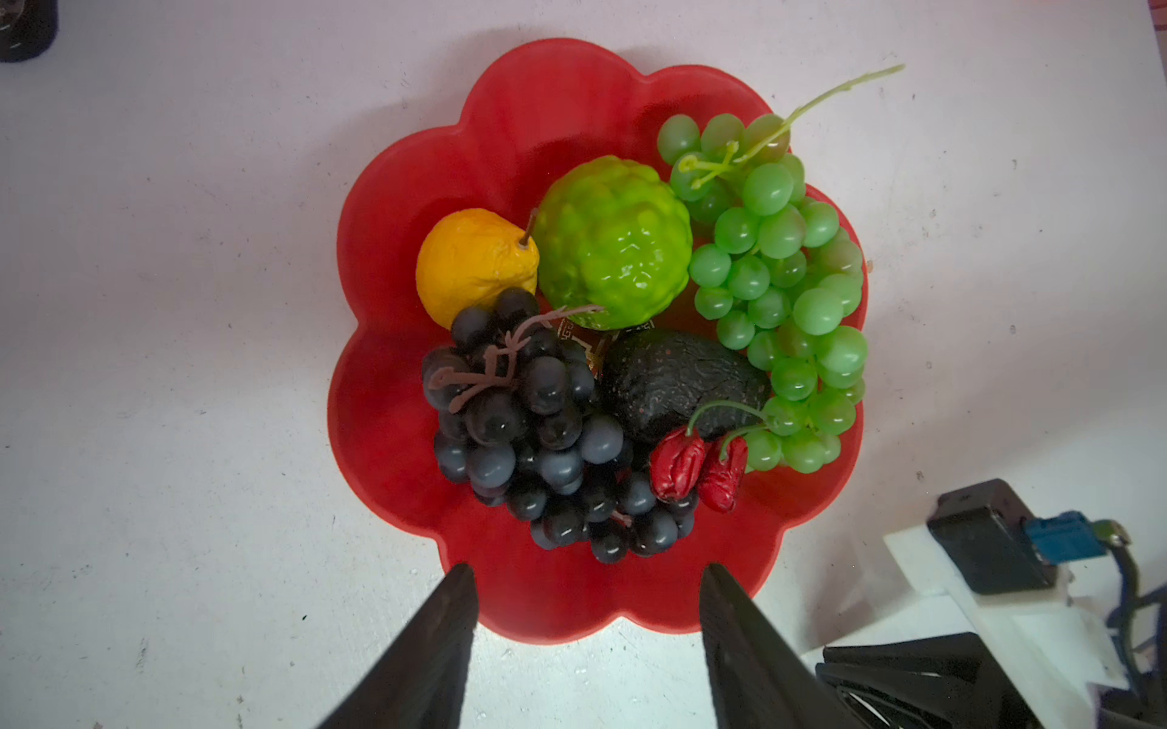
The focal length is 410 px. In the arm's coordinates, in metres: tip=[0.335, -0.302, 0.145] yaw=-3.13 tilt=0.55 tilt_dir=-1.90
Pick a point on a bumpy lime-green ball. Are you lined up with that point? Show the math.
Bumpy lime-green ball: pixel (613, 234)
Spot straight below the gripper: (541, 493)
Gap right in the picture: about 0.025 m
Gap up in the picture: about 0.100 m
Picture right, in the arm's axes = (cos(yaw), sin(yaw)) = (cos(-3.13), sin(-3.13)) = (-1.000, -0.012)
Picture up, in the arm's axes = (-sin(yaw), cos(yaw)) = (0.012, -1.000)
Move = gap right * picture right + gap up * picture up = 0.025 * (-1.000, -0.012) + 0.100 * (0.012, -1.000) = (-0.024, -0.100) m
Goal = tip + move = (0.335, -0.302) + (-0.024, -0.100) = (0.311, -0.402) m
Length of the move = sqrt((-0.024)^2 + (-0.100)^2) = 0.103 m
Lined up (within 0.02 m)? 0.103 >= 0.02, so no
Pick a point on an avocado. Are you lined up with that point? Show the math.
Avocado: pixel (670, 370)
Spot straight below the gripper: (541, 493)
Gap right in the picture: about 0.056 m
Gap up in the picture: about 0.049 m
Picture right, in the arm's axes = (cos(yaw), sin(yaw)) = (cos(-3.13), sin(-3.13)) = (-1.000, -0.012)
Picture up, in the arm's axes = (-sin(yaw), cos(yaw)) = (0.012, -1.000)
Move = gap right * picture right + gap up * picture up = 0.056 * (-1.000, -0.012) + 0.049 * (0.012, -1.000) = (-0.055, -0.050) m
Goal = tip + move = (0.335, -0.302) + (-0.055, -0.050) = (0.280, -0.352) m
Length of the move = sqrt((-0.055)^2 + (-0.050)^2) = 0.074 m
Lined up (within 0.02 m)? 0.074 >= 0.02, so no
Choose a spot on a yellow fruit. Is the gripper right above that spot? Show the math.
Yellow fruit: pixel (471, 259)
Spot straight below the gripper: (541, 493)
Gap right in the picture: about -0.030 m
Gap up in the picture: about 0.090 m
Picture right, in the arm's axes = (cos(yaw), sin(yaw)) = (cos(-3.13), sin(-3.13)) = (-1.000, -0.012)
Picture up, in the arm's axes = (-sin(yaw), cos(yaw)) = (0.012, -1.000)
Move = gap right * picture right + gap up * picture up = -0.030 * (-1.000, -0.012) + 0.090 * (0.012, -1.000) = (0.031, -0.090) m
Goal = tip + move = (0.335, -0.302) + (0.031, -0.090) = (0.366, -0.392) m
Length of the move = sqrt(0.031^2 + (-0.090)^2) = 0.095 m
Lined up (within 0.02 m)? 0.095 >= 0.02, so no
